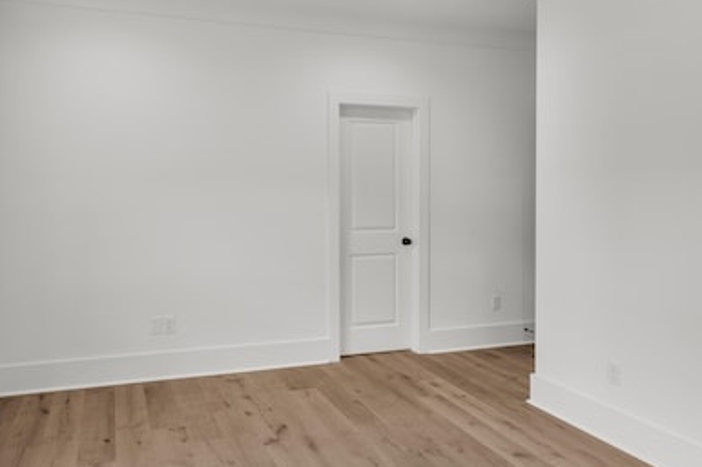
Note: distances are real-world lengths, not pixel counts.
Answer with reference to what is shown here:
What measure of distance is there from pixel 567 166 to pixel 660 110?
1.96 feet

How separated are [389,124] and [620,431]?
8.31ft

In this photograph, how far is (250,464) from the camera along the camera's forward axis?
2640mm

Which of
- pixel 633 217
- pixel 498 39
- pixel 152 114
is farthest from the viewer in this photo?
pixel 498 39

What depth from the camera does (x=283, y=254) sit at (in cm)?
398

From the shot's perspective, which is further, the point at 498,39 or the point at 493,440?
the point at 498,39

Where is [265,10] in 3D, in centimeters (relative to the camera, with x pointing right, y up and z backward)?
(-63, 163, -375)

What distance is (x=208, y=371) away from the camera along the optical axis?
3781 millimetres

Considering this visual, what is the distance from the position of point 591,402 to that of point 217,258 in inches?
95.2

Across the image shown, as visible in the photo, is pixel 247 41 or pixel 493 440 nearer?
pixel 493 440

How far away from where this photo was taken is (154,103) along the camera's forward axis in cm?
351

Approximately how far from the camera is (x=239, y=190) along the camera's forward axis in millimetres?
3809

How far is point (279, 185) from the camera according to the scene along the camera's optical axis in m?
3.94

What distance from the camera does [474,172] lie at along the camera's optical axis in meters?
4.65

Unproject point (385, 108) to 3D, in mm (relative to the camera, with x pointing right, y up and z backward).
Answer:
(263, 1018, -4362)

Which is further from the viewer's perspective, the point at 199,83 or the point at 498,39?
the point at 498,39

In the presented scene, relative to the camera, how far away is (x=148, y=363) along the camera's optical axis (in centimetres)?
360

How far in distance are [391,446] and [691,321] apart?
60.0 inches

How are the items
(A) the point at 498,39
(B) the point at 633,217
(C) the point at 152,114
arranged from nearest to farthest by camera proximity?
(B) the point at 633,217
(C) the point at 152,114
(A) the point at 498,39

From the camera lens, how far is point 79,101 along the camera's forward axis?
3.30 meters

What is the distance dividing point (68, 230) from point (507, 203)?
350cm

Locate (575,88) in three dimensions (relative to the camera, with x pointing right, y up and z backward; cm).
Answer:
(126, 84, -324)

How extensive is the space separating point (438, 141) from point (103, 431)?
10.5 feet
